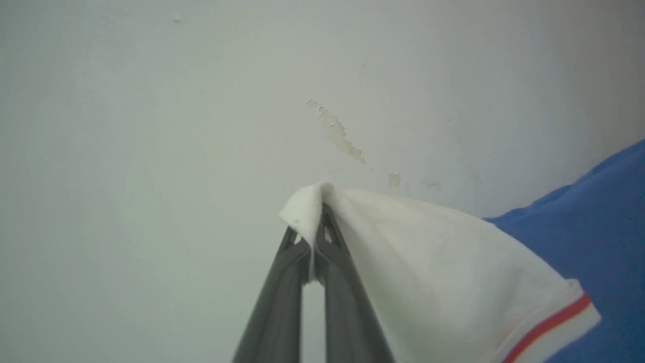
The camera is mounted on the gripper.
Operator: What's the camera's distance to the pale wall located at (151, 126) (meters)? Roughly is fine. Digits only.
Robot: 0.22
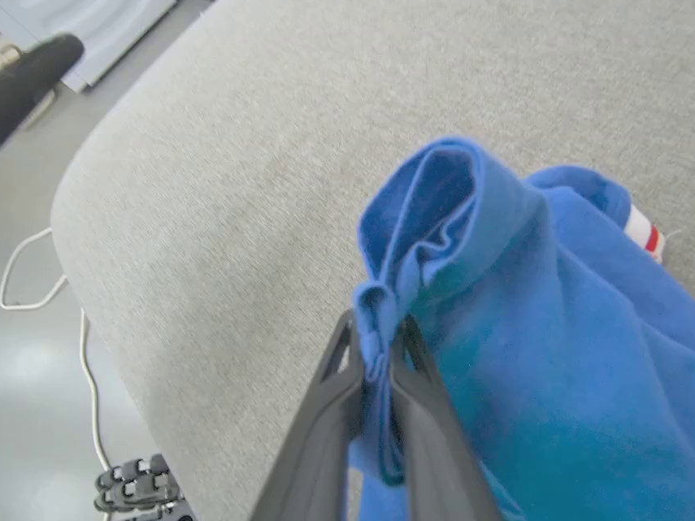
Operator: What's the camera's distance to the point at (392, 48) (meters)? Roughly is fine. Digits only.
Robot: 0.29
